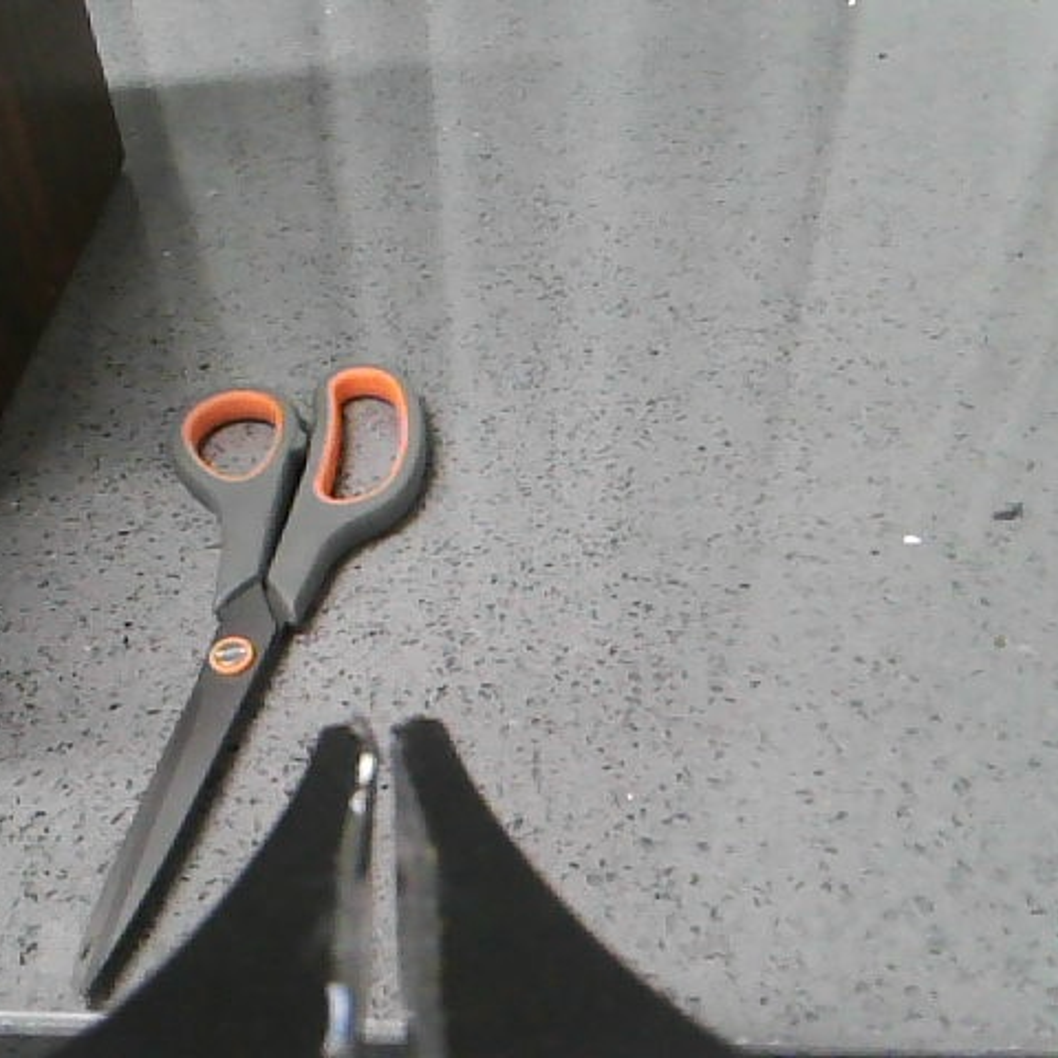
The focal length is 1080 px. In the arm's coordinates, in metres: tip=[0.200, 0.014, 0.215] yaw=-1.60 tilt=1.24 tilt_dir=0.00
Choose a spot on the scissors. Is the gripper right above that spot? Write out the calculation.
Scissors: at (287, 530)
Going straight down, the gripper lands: below the image
Error right in the image ≈ -0.032 m
Error up in the image ≈ 0.149 m
Image right, in the arm's axes = (cos(yaw), sin(yaw)) = (cos(-1.60), sin(-1.60)) = (-0.029, -1.000)
Image up, in the arm's axes = (-sin(yaw), cos(yaw)) = (1.000, -0.029)
Move = error right * image right + error up * image up = -0.032 * (-0.029, -1.000) + 0.149 * (1.000, -0.029) = (0.150, 0.028) m
Goal = tip + move = (0.200, 0.014) + (0.150, 0.028) = (0.350, 0.042) m
Distance to move = sqrt(0.150^2 + 0.028^2) = 0.153 m
Lined up (within 0.02 m)? 0.153 >= 0.02, so no
